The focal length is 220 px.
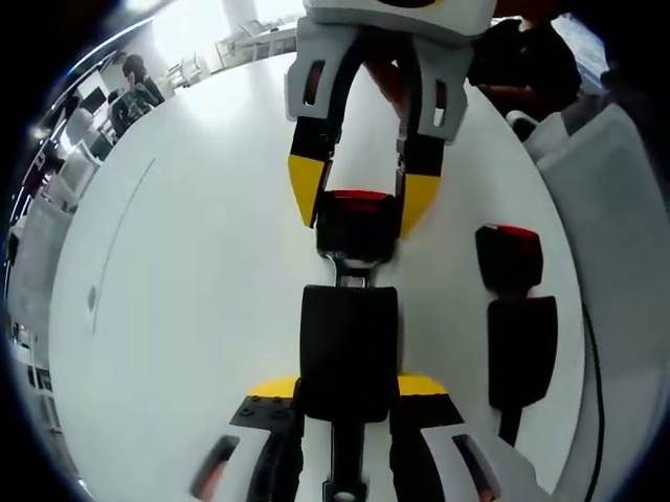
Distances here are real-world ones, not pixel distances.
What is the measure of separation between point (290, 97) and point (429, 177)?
9.0 cm

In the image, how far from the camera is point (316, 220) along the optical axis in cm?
13.8

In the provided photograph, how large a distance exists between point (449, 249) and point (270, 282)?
13.0cm

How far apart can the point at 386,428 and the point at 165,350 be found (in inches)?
7.08

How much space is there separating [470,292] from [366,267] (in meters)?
0.077

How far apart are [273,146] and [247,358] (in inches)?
7.76

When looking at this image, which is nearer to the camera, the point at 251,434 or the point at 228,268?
the point at 251,434

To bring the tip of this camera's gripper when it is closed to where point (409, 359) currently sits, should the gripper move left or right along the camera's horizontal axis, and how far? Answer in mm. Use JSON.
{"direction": "right", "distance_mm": 37}

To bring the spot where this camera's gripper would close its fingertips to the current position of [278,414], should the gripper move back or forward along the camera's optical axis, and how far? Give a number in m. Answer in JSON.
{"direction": "back", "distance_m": 0.049}

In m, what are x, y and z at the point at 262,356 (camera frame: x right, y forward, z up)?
(-0.054, 0.130, -0.058)

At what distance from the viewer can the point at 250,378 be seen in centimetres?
12.5

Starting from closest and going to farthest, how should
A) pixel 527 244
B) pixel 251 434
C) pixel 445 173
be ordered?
pixel 251 434
pixel 527 244
pixel 445 173

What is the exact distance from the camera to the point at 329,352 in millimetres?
98

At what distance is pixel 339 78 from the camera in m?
0.084

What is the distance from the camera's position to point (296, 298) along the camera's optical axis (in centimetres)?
14.3

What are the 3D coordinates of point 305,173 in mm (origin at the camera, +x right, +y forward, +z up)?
(-23, 116, 54)

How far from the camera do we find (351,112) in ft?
0.697

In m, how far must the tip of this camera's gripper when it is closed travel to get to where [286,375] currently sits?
0.043

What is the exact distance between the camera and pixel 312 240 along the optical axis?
157mm

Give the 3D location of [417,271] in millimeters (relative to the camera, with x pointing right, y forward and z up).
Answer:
(49, 145, -3)

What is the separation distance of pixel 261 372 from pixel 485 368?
0.497 feet

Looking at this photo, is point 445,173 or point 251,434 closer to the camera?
point 251,434

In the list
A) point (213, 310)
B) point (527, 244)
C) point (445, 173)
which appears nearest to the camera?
point (527, 244)

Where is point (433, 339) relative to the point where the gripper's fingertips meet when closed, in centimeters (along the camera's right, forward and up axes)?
(5.4, 1.4, 1.2)

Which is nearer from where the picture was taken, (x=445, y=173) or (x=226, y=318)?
(x=226, y=318)

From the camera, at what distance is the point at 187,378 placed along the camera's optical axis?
124 mm

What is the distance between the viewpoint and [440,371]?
12.2 cm
